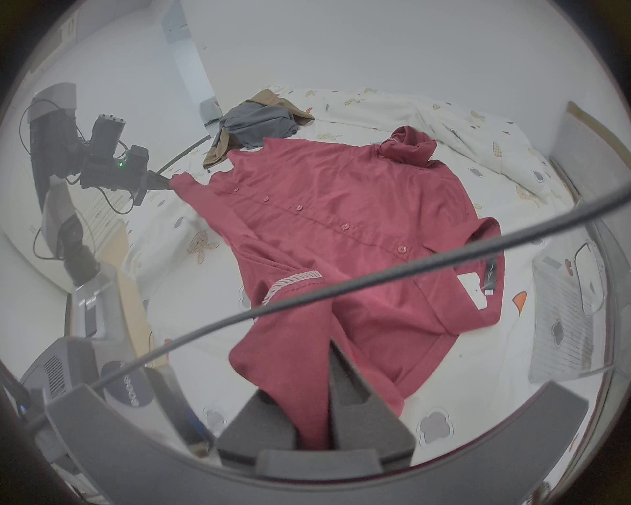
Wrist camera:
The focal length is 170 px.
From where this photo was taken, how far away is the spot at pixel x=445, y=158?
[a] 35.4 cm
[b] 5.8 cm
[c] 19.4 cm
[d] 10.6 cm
a
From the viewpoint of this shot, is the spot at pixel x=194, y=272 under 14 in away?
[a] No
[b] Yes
b
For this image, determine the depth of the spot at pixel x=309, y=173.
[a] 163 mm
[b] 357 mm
b
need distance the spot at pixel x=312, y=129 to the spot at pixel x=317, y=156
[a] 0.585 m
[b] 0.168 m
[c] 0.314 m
c
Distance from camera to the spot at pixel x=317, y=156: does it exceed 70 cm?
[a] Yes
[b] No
b
